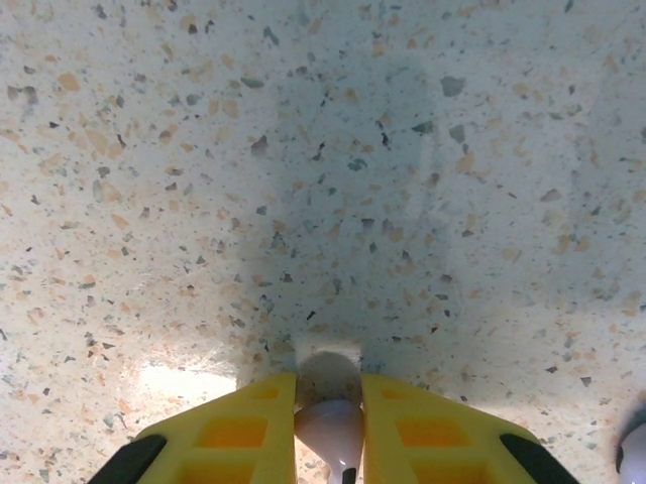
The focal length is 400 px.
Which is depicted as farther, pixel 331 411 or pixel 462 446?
pixel 331 411

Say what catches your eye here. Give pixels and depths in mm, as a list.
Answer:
- pale earbud [328,424]: 85 mm
- desk [303,151]: 78 mm

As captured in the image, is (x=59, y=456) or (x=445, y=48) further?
(x=59, y=456)

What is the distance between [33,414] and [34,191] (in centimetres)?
5.9

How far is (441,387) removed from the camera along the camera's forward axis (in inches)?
3.63

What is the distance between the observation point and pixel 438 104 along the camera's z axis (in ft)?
0.245

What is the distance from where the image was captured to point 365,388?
0.263ft

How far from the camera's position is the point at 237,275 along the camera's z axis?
87mm

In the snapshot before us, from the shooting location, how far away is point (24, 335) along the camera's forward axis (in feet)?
0.309

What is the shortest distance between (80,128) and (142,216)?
0.069 feet

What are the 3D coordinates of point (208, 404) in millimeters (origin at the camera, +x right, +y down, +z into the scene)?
(-22, 30, 73)

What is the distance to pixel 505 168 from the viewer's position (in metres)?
0.077

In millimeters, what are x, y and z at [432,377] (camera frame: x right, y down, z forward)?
(25, 31, 92)

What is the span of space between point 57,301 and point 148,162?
4.1 centimetres

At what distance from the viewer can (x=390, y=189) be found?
80 millimetres

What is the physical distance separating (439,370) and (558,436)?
0.035m

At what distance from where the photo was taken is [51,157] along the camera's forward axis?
81mm

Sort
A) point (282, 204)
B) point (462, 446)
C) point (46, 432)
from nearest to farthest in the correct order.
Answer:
point (462, 446)
point (282, 204)
point (46, 432)
